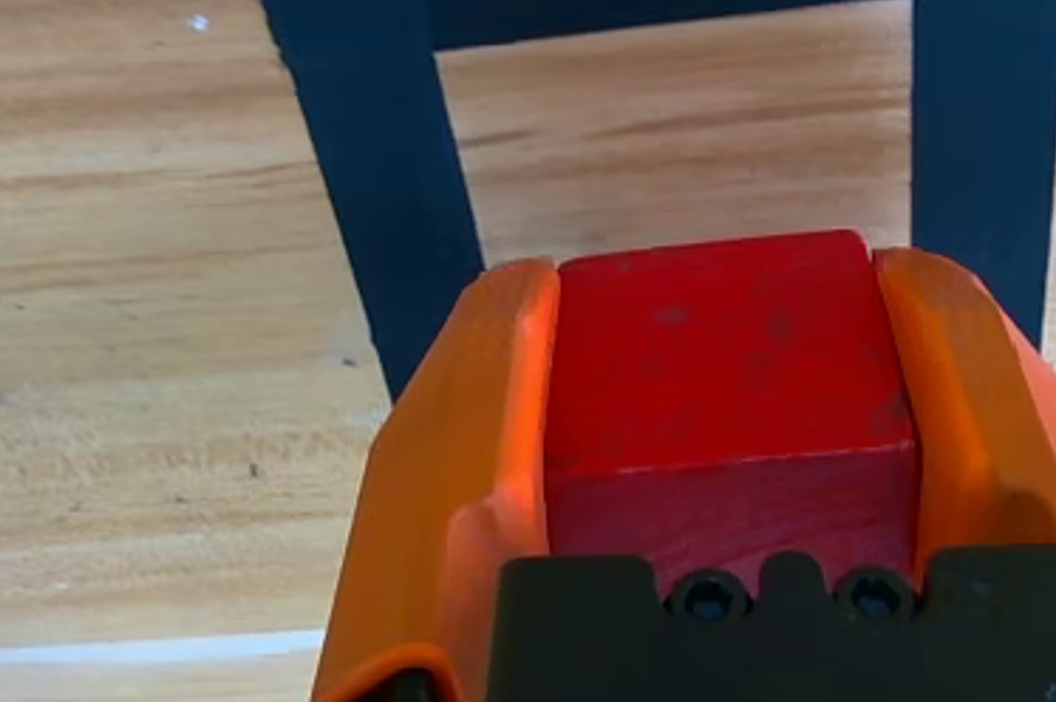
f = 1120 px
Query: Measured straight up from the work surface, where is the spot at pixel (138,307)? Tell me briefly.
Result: Its height is 0.0 centimetres.
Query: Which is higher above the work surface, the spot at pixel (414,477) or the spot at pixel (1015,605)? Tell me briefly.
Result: It's the spot at pixel (1015,605).
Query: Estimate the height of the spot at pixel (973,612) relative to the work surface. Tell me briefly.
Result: It's 8.6 centimetres up.
